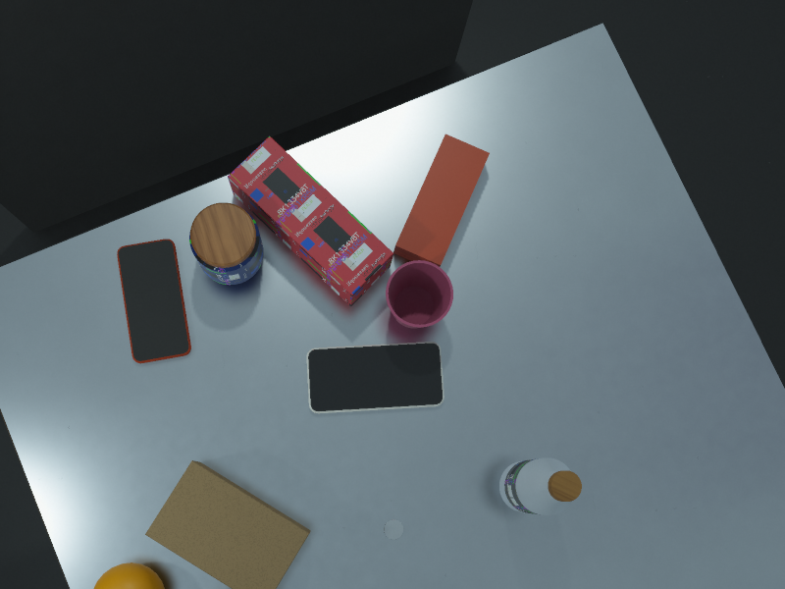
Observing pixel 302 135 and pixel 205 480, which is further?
pixel 302 135

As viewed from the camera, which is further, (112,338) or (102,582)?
(112,338)

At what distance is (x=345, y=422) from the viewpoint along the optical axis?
50.43 inches

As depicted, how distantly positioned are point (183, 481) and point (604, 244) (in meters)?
0.577

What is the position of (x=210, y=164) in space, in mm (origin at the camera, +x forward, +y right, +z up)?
(2119, -355, 254)

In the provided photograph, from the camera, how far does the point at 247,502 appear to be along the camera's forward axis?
1.182m

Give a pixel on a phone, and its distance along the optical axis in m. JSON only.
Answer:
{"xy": [153, 300], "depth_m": 1.285}

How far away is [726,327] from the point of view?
1.328 meters

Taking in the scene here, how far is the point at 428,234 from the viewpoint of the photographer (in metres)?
1.284

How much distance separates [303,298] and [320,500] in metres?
0.239

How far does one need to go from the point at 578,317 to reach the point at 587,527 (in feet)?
0.819

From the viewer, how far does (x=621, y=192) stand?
135.0 centimetres

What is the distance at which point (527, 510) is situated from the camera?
1.179 metres

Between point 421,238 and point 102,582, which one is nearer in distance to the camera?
point 102,582

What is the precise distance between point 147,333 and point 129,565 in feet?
0.875

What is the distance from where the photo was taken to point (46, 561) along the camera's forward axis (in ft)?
6.466

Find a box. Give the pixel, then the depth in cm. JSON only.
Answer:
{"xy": [227, 530], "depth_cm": 117.5}

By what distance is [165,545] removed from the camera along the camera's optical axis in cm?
116.9

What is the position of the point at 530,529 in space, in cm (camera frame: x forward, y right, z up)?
(127.1, 16.1, -27.5)
